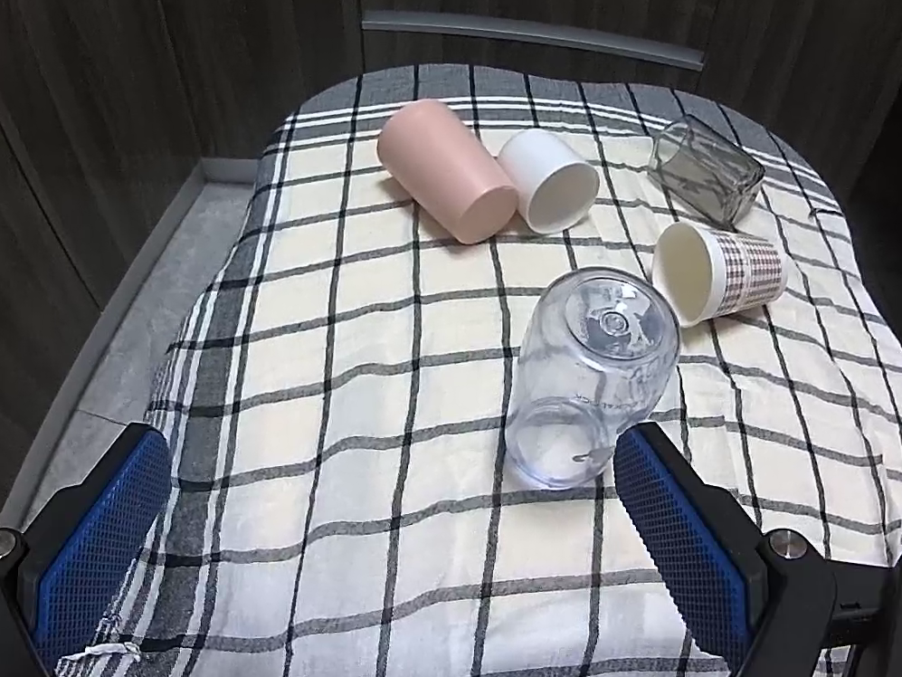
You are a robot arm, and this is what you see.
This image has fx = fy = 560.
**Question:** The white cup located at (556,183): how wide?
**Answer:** That'd be about 8.4 centimeters.

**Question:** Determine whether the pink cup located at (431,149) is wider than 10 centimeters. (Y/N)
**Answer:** N

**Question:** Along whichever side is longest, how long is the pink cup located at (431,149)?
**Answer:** About 12.2 centimeters, I think.

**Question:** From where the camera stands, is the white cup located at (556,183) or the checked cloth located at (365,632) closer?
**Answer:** The checked cloth is nearer the lens.

